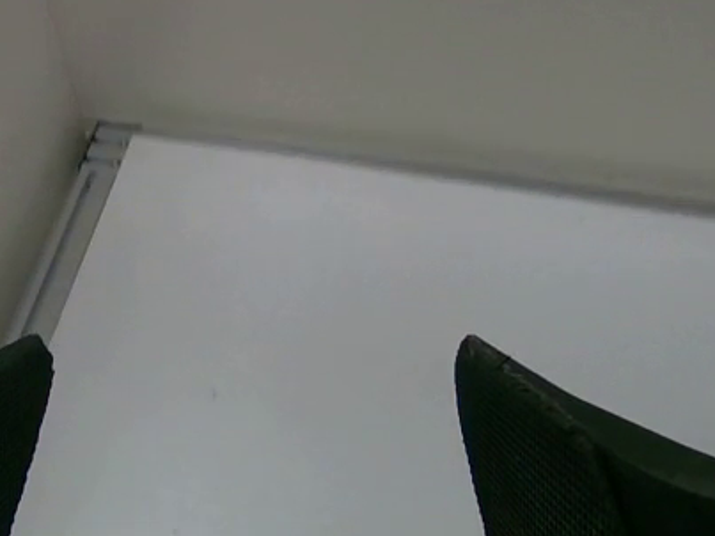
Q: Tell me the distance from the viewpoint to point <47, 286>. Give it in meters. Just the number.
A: 0.646
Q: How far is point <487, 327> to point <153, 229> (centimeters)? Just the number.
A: 33.3
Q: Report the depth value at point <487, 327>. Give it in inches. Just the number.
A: 25.9
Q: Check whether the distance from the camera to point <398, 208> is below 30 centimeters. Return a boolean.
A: False
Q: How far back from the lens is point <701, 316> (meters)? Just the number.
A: 0.693
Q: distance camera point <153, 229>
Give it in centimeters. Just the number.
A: 67.5
